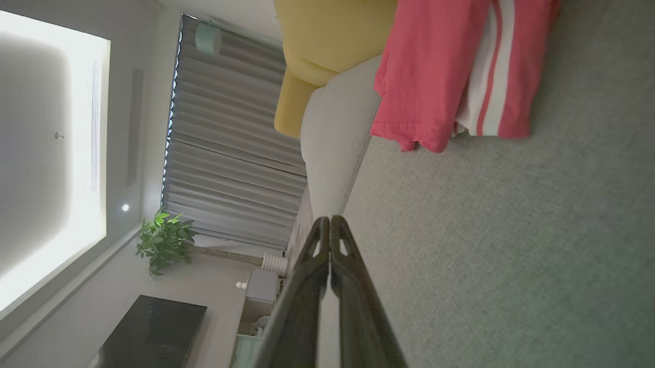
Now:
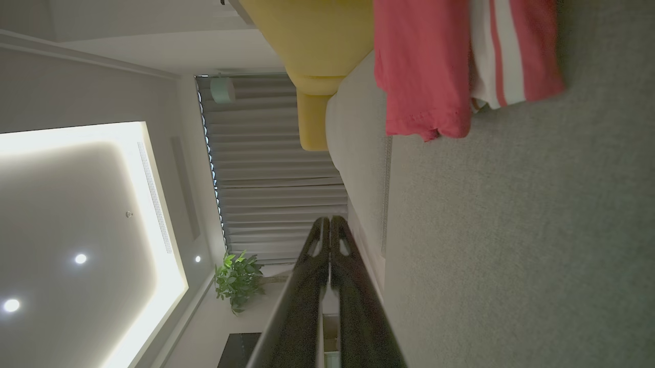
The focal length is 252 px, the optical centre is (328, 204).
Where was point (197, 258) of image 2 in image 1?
[125, 207]
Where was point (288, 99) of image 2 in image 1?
[272, 74]
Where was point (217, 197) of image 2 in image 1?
[167, 148]
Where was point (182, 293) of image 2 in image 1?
[97, 239]
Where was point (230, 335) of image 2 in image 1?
[140, 297]
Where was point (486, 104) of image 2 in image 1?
[465, 130]
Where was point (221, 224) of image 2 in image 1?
[163, 178]
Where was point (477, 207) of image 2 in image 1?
[430, 216]
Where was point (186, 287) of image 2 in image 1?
[103, 234]
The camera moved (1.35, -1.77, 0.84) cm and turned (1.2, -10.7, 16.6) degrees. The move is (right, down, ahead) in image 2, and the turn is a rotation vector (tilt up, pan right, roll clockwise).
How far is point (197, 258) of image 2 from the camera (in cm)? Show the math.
Match in image 1: (125, 207)
Lens distortion: small
With the camera's turn undone = (125, 207) rotated by (-1.2, 10.7, -16.6) degrees = (201, 257)
Shift in x = 201 − 197 = 4 px, too small to triangulate
Estimated depth ≈ 376.3 cm
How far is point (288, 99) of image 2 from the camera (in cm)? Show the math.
Match in image 1: (272, 74)
Lens distortion: small
With the camera's turn undone = (272, 74) rotated by (-1.2, 10.7, -16.6) degrees = (287, 99)
Shift in x = 287 − 288 = -1 px, too small to triangulate
Estimated depth ≈ 341.9 cm
